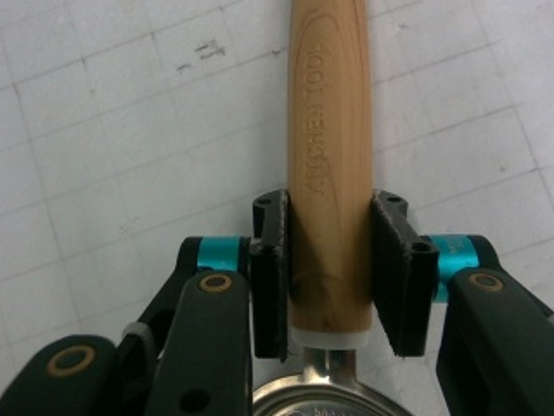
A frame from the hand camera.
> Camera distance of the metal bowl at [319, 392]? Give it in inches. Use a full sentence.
From the viewpoint of this photo, the metal bowl at [319, 392] is 4in away.
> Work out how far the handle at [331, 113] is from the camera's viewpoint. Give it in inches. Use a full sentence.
The camera sees the handle at [331, 113] at a depth of 3in.
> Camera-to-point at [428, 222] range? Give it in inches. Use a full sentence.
Relative to the camera, the point at [428, 222] sits at a depth of 4in.
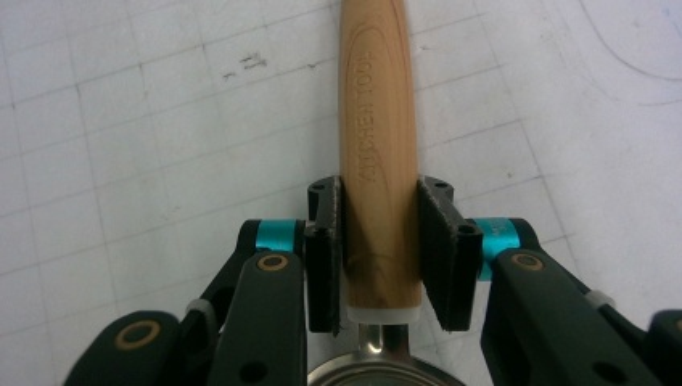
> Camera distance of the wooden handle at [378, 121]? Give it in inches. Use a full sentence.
From the viewpoint of this photo, the wooden handle at [378, 121] is 3in away.
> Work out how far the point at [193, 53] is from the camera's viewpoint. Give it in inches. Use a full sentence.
The camera sees the point at [193, 53] at a depth of 5in.
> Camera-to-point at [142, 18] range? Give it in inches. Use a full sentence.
Relative to the camera, the point at [142, 18] sits at a depth of 5in.
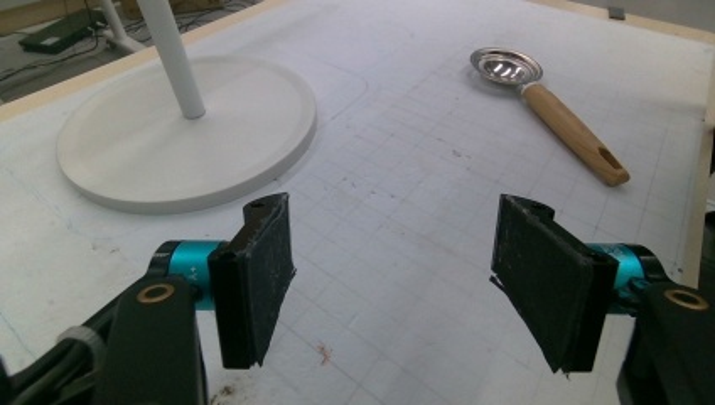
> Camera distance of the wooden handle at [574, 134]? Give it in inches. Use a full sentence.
From the viewpoint of this photo, the wooden handle at [574, 134] is 12in away.
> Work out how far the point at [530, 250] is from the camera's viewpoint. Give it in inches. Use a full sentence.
The camera sees the point at [530, 250] at a depth of 4in.
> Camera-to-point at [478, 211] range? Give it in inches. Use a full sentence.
Relative to the camera, the point at [478, 211] sits at a depth of 10in.
